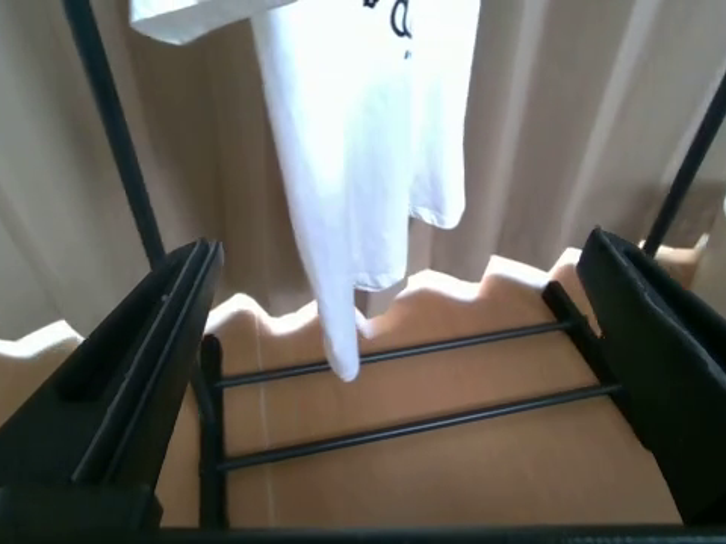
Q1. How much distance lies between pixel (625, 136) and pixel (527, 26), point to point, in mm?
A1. Approx. 334 millimeters.

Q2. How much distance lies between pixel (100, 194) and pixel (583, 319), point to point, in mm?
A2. Approx. 986 millimeters.

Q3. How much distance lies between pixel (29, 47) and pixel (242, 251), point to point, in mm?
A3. Approx. 474 millimeters.

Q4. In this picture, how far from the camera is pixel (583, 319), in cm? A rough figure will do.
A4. Approx. 106 centimeters.

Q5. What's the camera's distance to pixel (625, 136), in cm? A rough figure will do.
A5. Approx. 98 centimeters.

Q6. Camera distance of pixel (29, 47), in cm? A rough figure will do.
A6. Approx. 69 centimeters.

